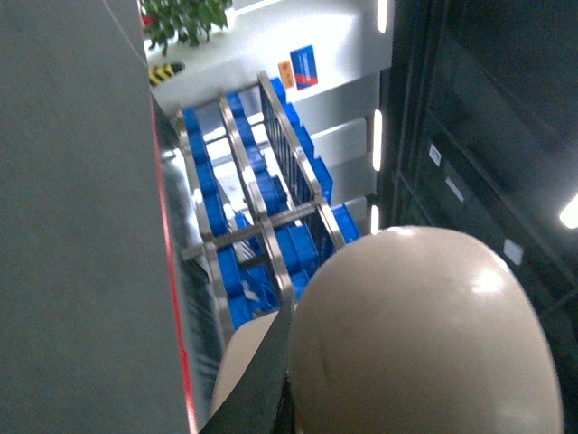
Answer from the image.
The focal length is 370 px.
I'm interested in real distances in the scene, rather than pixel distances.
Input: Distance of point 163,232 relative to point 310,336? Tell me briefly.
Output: The 3D distance between point 310,336 and point 163,232 comes to 829 millimetres.
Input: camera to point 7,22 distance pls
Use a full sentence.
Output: As far as I can tell, point 7,22 is 497 millimetres from the camera.
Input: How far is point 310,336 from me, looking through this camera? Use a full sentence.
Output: The estimated depth of point 310,336 from the camera is 81 millimetres.
